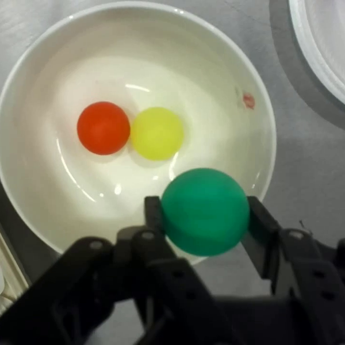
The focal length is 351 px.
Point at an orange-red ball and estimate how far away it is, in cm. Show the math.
Location: (103, 128)
Endpoints: (76, 128), (130, 128)
Apparent size = 130 - 76 = 54 px
Actual size ≈ 3.9 cm
Depth = focal length * actual size / apparent size = 351 * 3.9 / 54 = 25.3 cm
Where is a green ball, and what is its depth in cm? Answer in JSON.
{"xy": [204, 210], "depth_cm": 15.1}
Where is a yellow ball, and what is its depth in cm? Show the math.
Location: (157, 133)
Endpoints: (130, 134), (184, 134)
Apparent size = 184 - 130 = 54 px
Actual size ≈ 3.9 cm
Depth = focal length * actual size / apparent size = 351 * 3.9 / 54 = 25.3 cm
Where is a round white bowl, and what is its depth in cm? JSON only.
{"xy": [209, 91], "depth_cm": 25.5}
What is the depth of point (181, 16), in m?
0.20
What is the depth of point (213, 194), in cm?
15.4
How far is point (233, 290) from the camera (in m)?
0.34
